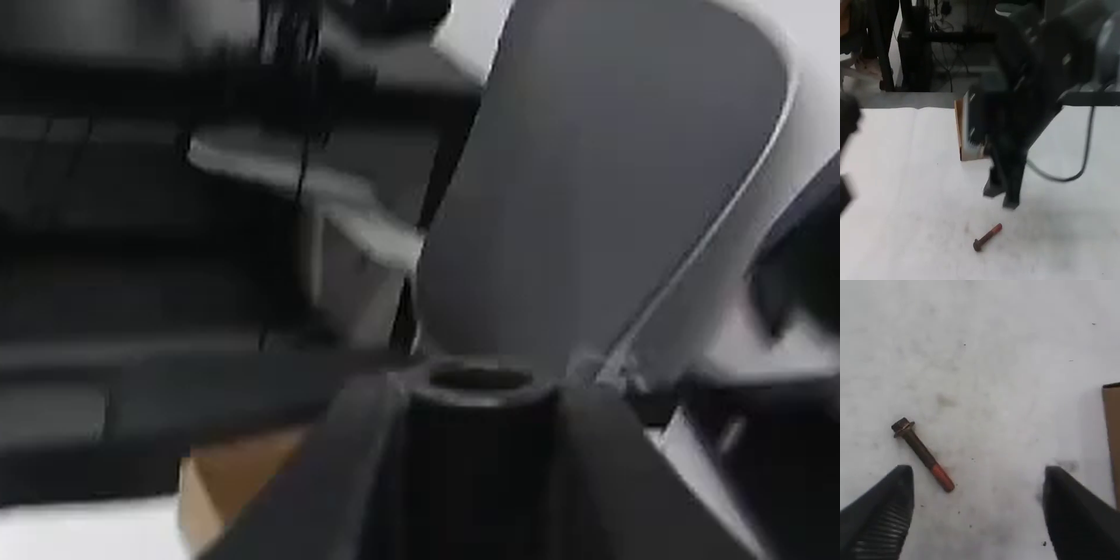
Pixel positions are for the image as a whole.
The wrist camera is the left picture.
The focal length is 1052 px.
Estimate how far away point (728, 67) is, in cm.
106.6
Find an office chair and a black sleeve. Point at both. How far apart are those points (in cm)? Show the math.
Office chair: at (603, 167), depth ≈ 115.4 cm
Black sleeve: at (468, 540), depth ≈ 10.5 cm
Difference in the image plane ≈ 15.7 cm
Depth difference = 115.4 - 10.5 = 104.9 cm
Total distance = sqrt(difference in the image plane^2 + depth difference^2) = sqrt(15.7^2 + 104.9^2) = 106.1 cm
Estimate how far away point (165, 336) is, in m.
2.129
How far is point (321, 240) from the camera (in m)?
2.180
